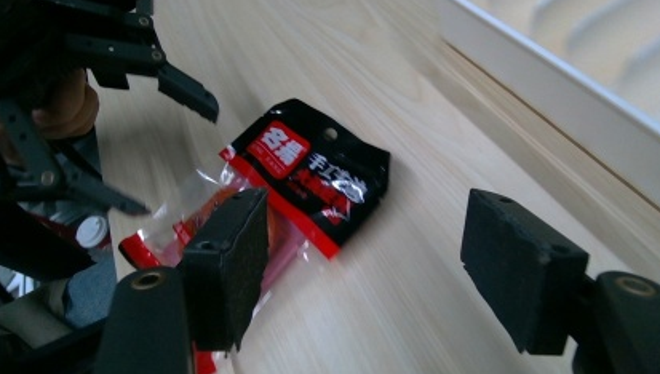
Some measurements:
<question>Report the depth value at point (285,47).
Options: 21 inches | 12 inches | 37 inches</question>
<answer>12 inches</answer>
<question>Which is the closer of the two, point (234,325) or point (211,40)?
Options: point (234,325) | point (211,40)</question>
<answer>point (234,325)</answer>
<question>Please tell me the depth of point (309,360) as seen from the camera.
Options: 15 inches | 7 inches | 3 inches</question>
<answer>7 inches</answer>
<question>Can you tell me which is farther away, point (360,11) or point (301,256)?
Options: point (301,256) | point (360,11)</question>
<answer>point (360,11)</answer>
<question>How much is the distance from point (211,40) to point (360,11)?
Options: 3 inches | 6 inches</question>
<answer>6 inches</answer>
